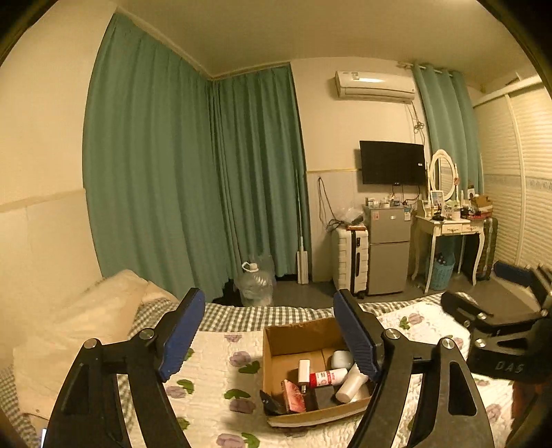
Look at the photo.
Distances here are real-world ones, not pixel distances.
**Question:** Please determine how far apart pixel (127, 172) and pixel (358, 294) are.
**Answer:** 80.1 inches

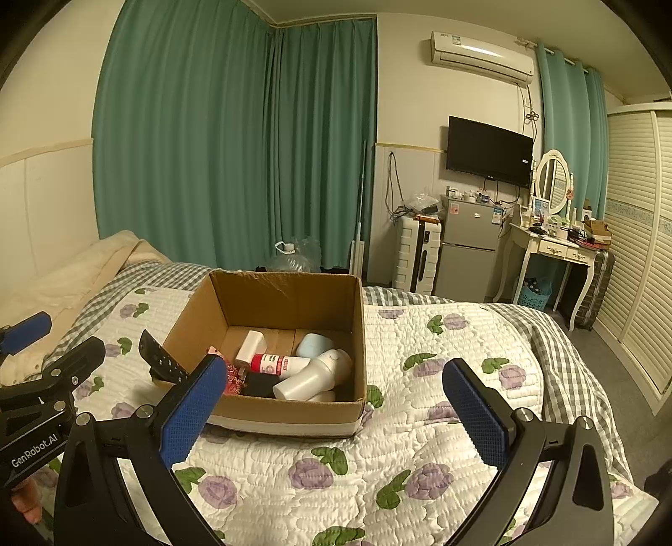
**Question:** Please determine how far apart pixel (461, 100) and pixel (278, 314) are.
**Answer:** 82.9 inches

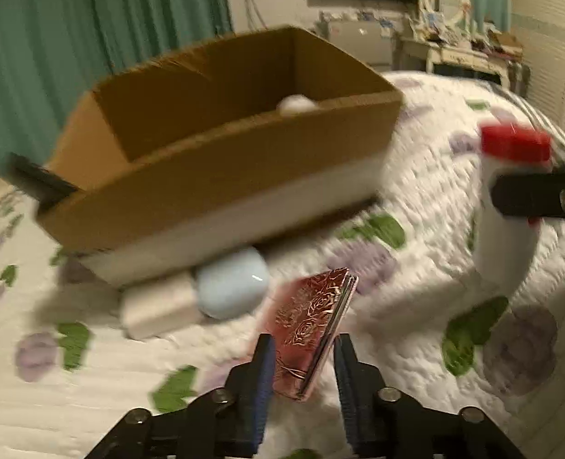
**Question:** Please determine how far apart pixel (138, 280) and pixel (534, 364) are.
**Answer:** 9.2 inches

